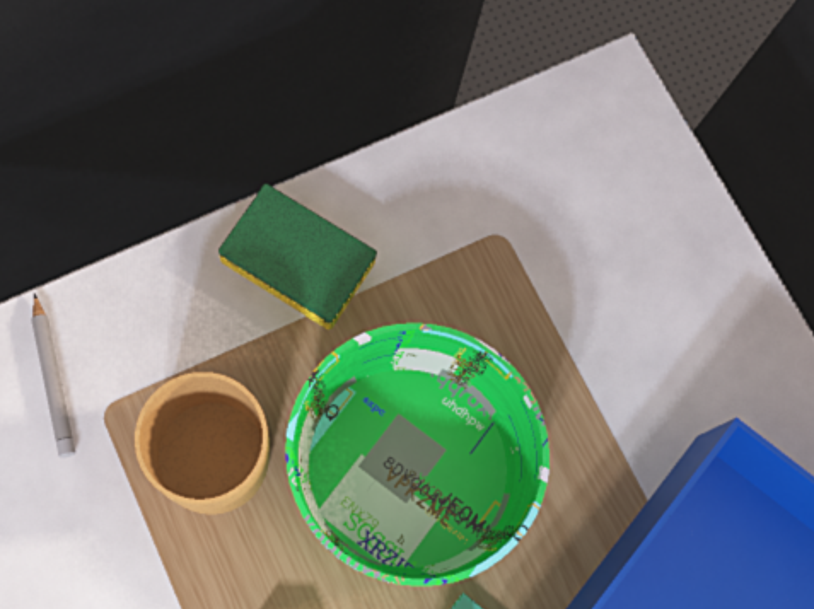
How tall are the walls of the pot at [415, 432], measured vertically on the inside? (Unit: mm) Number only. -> 68
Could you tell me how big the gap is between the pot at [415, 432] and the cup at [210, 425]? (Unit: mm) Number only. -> 10
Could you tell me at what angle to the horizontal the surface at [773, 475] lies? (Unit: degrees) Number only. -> 90
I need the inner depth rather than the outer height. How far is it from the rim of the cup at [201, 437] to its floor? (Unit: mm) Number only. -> 75
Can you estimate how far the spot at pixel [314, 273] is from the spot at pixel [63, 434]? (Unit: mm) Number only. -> 191
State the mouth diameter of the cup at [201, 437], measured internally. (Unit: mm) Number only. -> 71
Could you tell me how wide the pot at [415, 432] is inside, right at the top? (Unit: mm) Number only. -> 146
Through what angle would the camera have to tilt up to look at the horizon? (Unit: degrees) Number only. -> 74
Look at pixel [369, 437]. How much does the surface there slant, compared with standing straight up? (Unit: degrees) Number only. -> 90
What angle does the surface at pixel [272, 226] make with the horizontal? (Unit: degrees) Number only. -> 0
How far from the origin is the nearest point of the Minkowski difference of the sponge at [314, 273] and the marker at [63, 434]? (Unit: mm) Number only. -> 120
